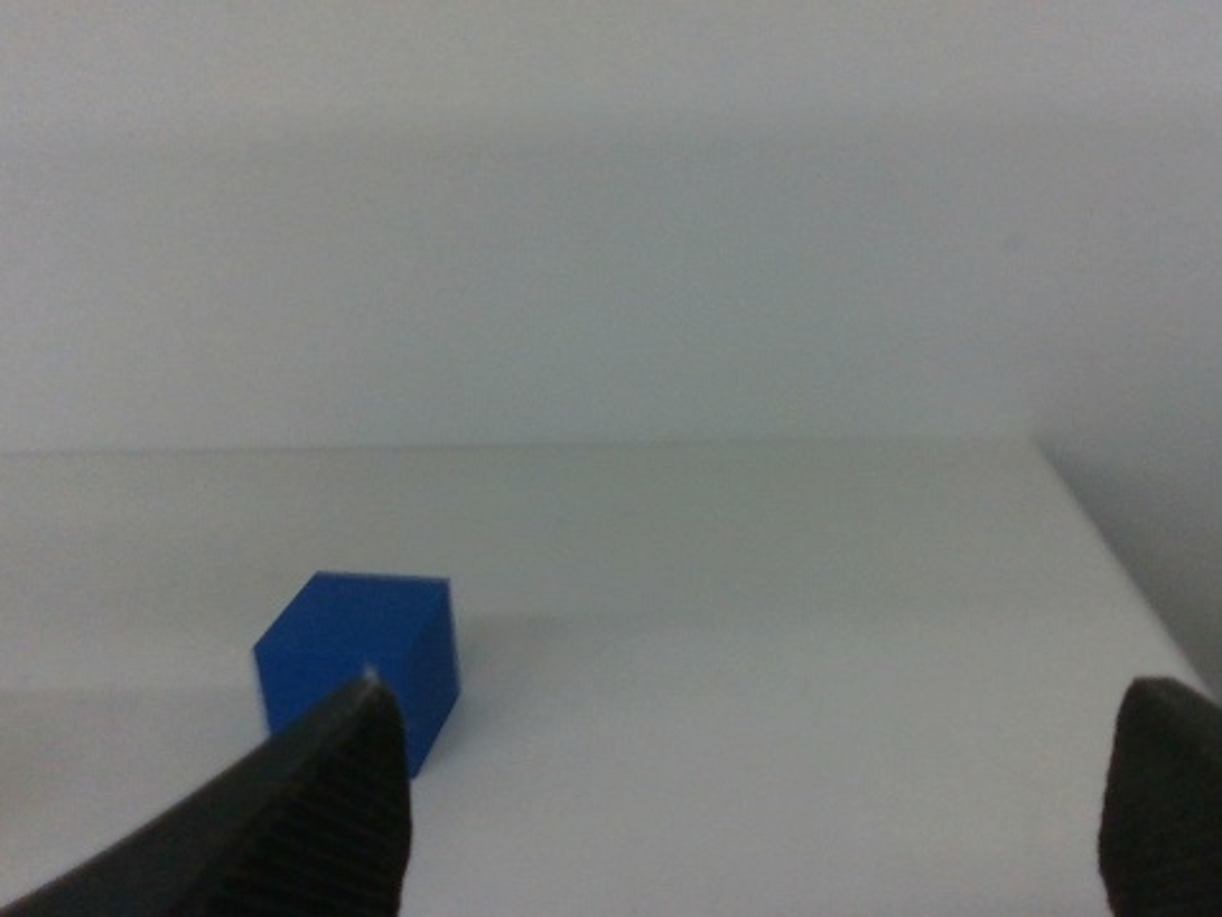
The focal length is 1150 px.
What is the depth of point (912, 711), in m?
0.453
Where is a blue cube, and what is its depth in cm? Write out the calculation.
Position in the image: (365, 622)
Edges: (257, 668), (458, 678)
Apparent size = sqrt((458 - 257)^2 + (678 - 668)^2) = 201 px
True size: about 7.5 cm
Depth = focal length * true size / apparent size = 1150 * 7.5 / 201 = 42.9 cm
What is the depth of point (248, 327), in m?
0.630
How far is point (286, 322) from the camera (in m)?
0.630
